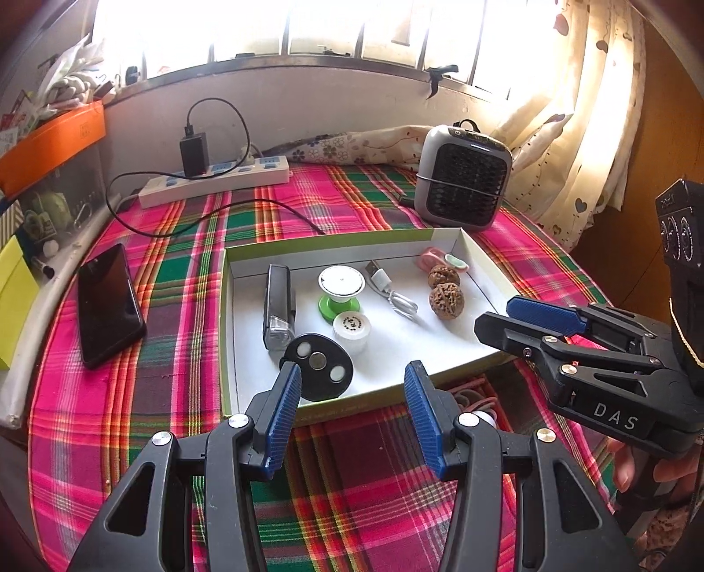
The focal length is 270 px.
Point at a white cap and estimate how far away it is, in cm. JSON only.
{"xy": [350, 326], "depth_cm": 18.9}
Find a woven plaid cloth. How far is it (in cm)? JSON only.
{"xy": [331, 511], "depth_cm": 12.0}
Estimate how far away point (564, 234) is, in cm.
71.3
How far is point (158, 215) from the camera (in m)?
0.313
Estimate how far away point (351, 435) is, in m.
0.155
